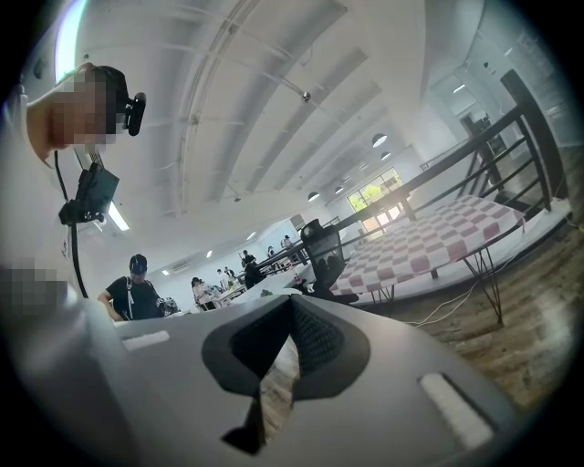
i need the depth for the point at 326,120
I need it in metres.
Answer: 3.8
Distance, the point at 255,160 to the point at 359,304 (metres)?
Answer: 4.6
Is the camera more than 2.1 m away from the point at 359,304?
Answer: No.
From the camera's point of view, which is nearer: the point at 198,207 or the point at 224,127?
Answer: point at 224,127
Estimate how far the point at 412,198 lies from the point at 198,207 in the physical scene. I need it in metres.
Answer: 5.5
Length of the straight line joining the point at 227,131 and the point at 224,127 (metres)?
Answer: 0.2
